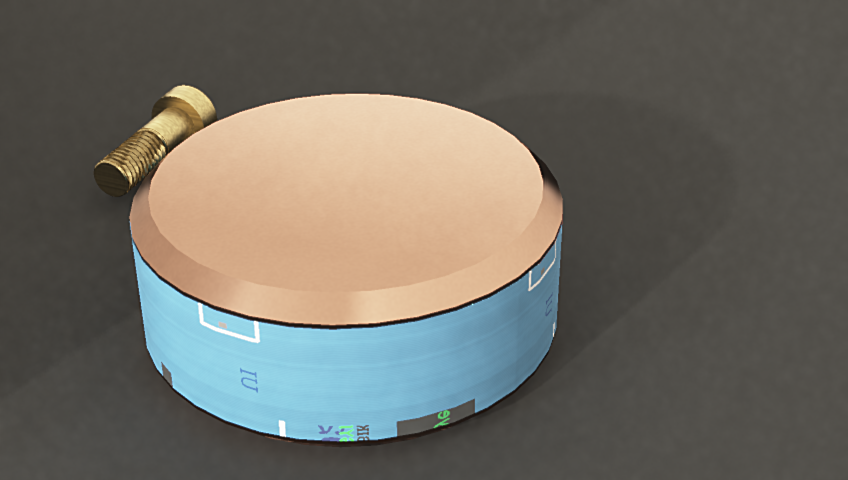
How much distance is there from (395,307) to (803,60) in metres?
0.207

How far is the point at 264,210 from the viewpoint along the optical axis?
26.1 centimetres

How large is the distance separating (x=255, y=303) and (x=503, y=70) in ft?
0.569

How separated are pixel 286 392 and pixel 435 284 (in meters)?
0.033

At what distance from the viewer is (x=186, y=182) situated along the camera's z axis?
27.0 cm

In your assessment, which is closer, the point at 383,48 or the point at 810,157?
the point at 810,157

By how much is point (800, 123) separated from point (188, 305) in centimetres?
19.0

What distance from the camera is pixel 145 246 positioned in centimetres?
25.6

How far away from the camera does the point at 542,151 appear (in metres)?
0.353

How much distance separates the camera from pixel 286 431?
0.824 feet

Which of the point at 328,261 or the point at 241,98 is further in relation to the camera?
the point at 241,98

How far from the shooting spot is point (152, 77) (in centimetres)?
39.1

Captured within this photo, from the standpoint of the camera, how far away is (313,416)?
24.8 centimetres

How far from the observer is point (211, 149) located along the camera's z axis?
282 millimetres

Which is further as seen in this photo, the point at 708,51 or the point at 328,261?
the point at 708,51

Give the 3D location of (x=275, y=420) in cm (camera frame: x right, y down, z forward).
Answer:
(-2.7, 3.3, 25.0)

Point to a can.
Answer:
[348,268]

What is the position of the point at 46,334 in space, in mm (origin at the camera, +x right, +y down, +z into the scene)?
(-79, 20, 287)
